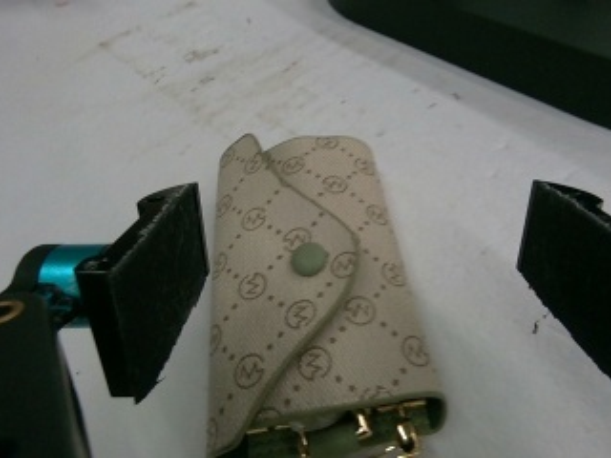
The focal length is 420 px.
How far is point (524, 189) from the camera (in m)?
0.165
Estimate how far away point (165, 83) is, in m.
0.239
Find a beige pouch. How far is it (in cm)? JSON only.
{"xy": [325, 386], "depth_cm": 10.0}
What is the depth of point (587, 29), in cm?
23.3
